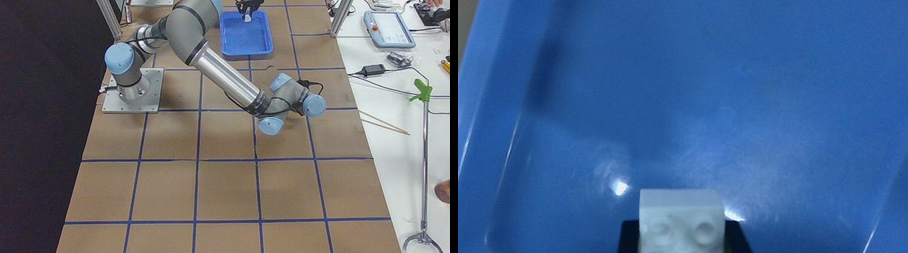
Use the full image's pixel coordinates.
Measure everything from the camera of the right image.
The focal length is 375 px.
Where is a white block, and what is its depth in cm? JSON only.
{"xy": [681, 237], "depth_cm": 14.0}
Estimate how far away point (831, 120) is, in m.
0.209
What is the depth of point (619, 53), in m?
0.198
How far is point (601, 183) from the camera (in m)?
0.208
